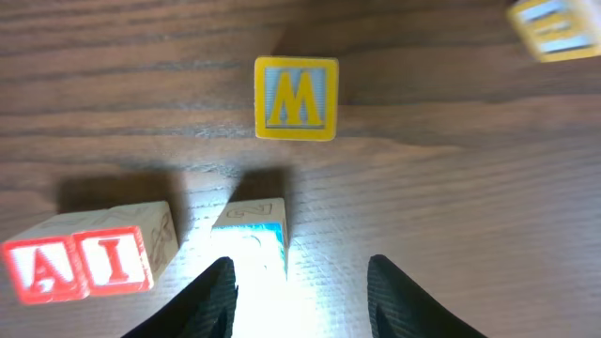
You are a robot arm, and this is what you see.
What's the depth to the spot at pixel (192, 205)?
6.1 in
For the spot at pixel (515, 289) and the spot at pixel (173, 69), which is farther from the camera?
the spot at pixel (515, 289)
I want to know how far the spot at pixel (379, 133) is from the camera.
5.8 in
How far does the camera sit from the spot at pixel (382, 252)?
6.3 in
